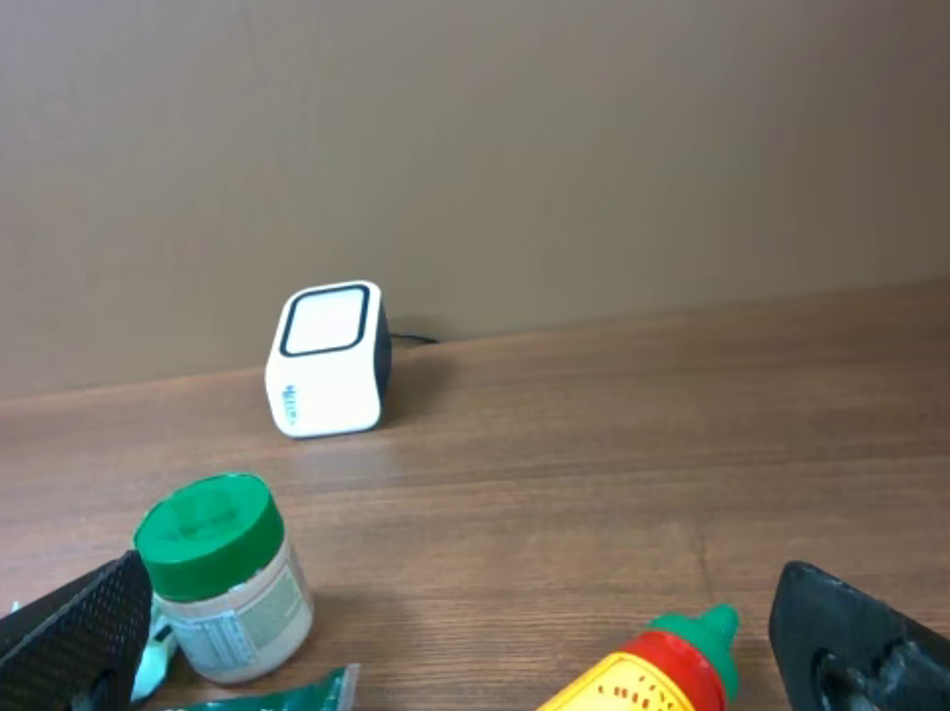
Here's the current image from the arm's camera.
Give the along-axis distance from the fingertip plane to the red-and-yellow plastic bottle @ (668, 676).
8.7cm.

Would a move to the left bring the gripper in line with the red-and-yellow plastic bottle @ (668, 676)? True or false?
False.

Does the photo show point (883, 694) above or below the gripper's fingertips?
Below.

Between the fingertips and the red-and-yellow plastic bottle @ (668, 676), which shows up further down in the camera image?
The red-and-yellow plastic bottle @ (668, 676).

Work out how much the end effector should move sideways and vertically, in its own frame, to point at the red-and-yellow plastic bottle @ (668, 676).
7.3cm right, then 12.5cm down.

